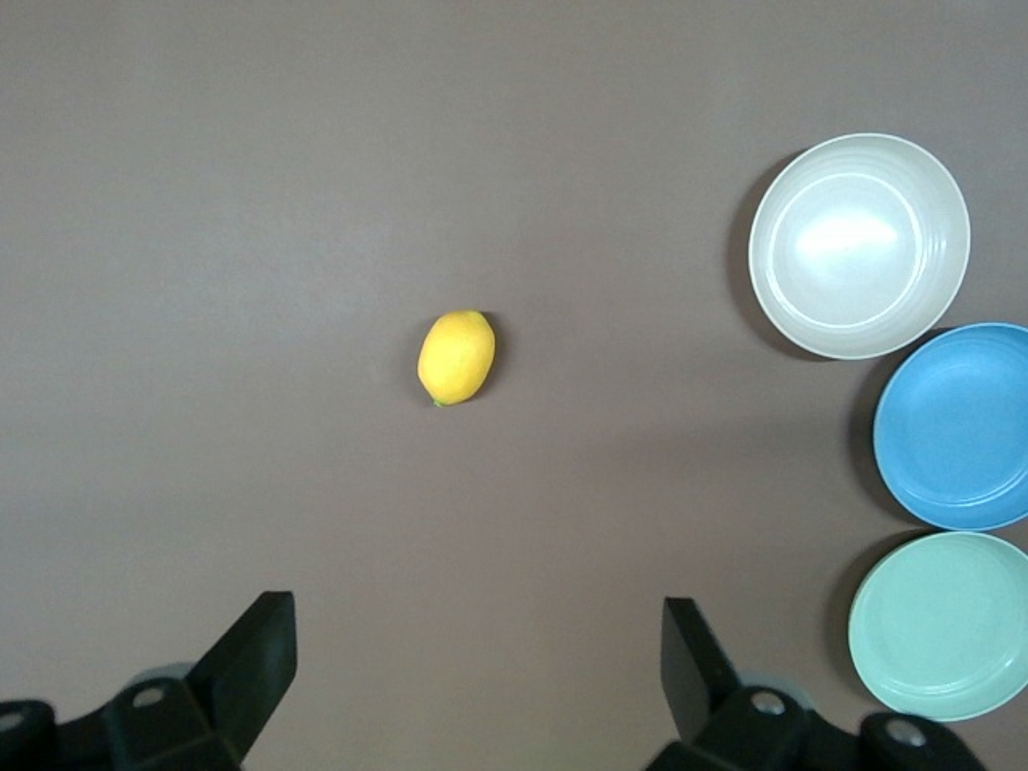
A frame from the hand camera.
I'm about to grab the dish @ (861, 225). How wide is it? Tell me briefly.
Somewhere near 8 inches.

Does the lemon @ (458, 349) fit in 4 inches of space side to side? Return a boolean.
True

